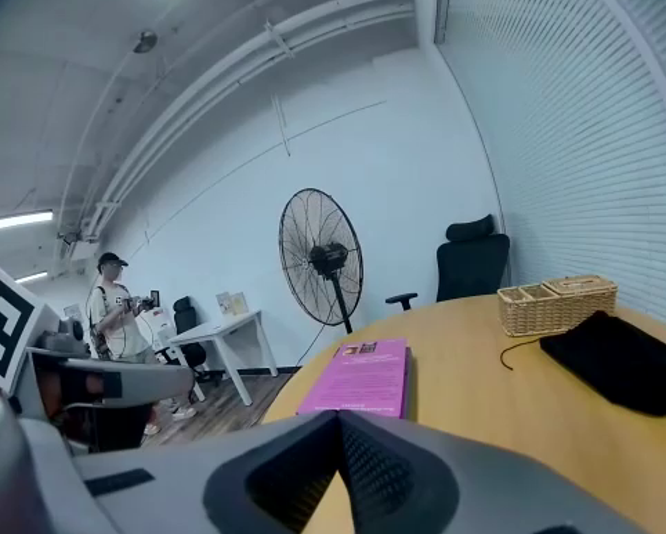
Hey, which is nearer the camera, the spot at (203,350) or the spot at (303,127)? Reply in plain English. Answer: Between the spot at (203,350) and the spot at (303,127), the one more in the foreground is the spot at (303,127).
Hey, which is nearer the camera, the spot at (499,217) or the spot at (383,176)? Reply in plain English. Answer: Between the spot at (499,217) and the spot at (383,176), the one more in the foreground is the spot at (499,217).
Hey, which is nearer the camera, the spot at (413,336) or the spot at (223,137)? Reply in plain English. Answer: Between the spot at (413,336) and the spot at (223,137), the one more in the foreground is the spot at (413,336).
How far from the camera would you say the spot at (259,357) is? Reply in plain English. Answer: In camera coordinates, the spot at (259,357) has a depth of 1.99 meters.
